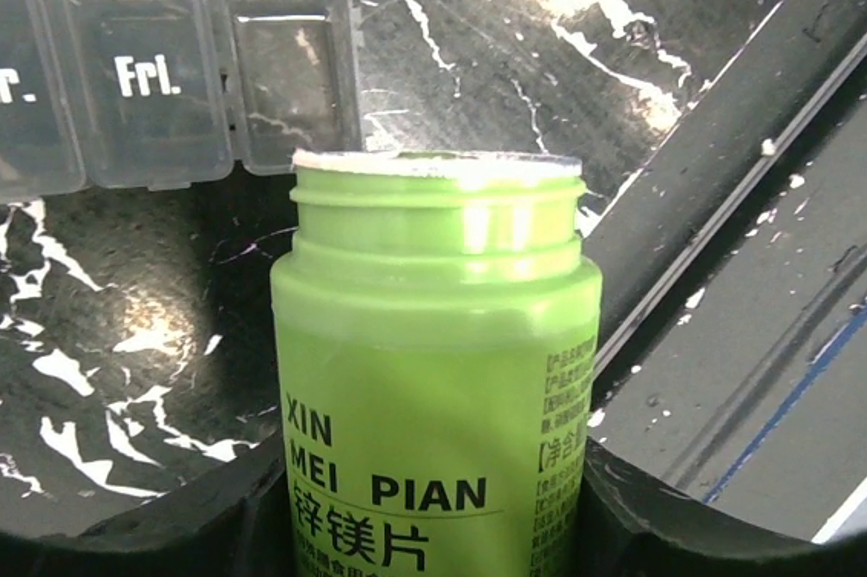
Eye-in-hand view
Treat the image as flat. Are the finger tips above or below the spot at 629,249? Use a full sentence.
In the image, the finger tips are below the spot at 629,249.
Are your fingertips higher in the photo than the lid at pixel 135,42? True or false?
False.
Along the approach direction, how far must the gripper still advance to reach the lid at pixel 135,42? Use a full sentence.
In the gripper's forward direction, the gap from the tips to the lid at pixel 135,42 measures 3.5 cm.
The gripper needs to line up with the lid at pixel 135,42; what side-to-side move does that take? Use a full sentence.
The lateral offset of the lid at pixel 135,42 from the gripper fingertips is 5.7 cm left.
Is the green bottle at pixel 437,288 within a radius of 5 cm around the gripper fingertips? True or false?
False
